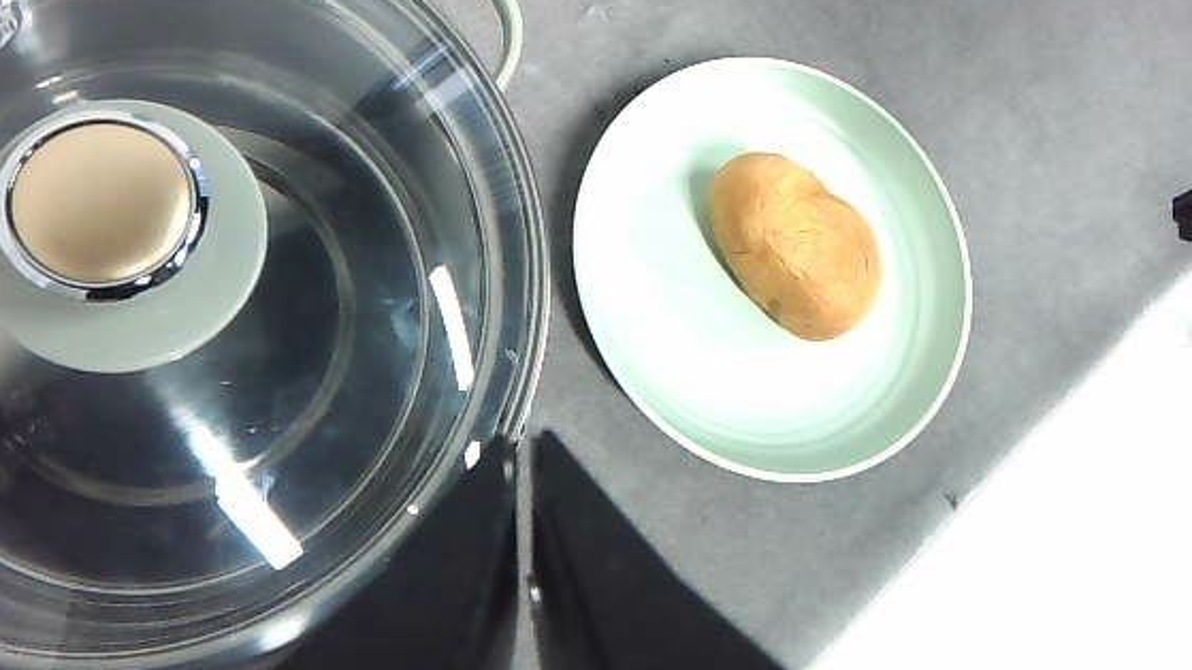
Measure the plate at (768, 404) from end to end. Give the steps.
True size ≈ 20.4 cm
Edges: (619, 116), (927, 424)
Apparent size = √((927 - 619)² + (424 - 116)²) = 436 px
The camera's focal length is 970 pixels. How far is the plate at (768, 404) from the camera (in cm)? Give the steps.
Depth = focal length × true size / apparent size = 970 × 20.4 / 436 = 45.4 cm
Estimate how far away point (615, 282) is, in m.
0.456
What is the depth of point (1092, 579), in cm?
47.9
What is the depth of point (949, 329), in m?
0.476
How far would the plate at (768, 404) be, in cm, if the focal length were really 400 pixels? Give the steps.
Depth = focal length × true size / apparent size = 400 × 20.4 / 436 = 18.7 cm
